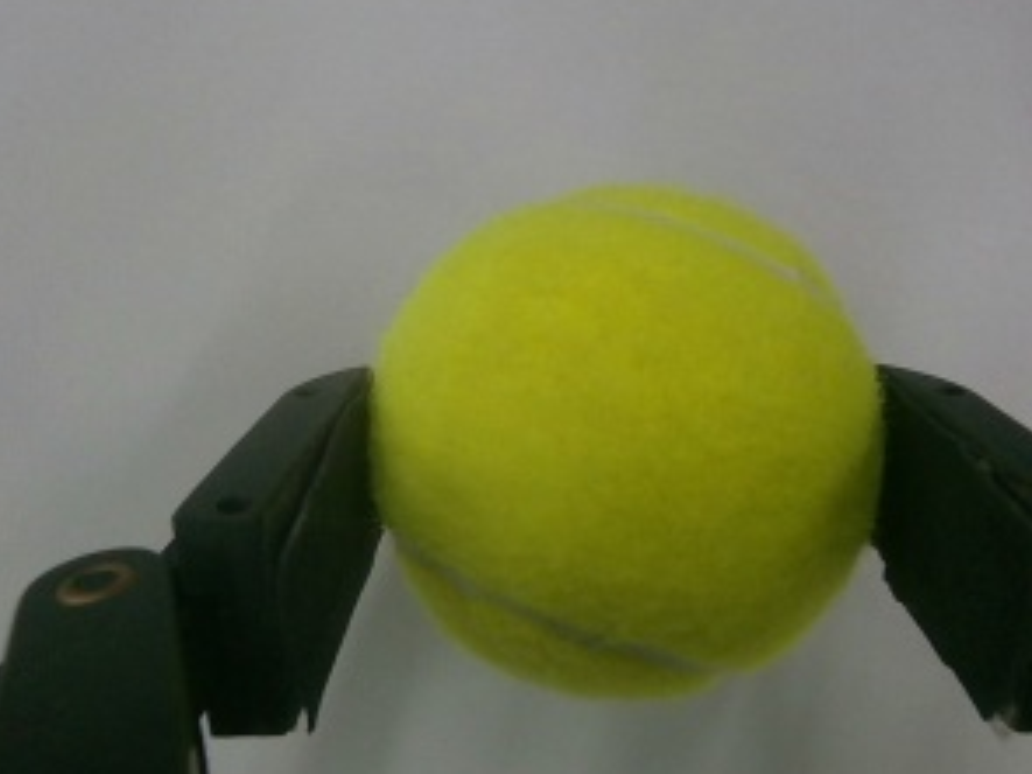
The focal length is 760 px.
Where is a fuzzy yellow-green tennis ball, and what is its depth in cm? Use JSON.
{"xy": [624, 397], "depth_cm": 6.9}
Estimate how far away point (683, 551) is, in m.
0.068
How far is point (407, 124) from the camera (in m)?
0.169
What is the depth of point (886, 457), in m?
0.083
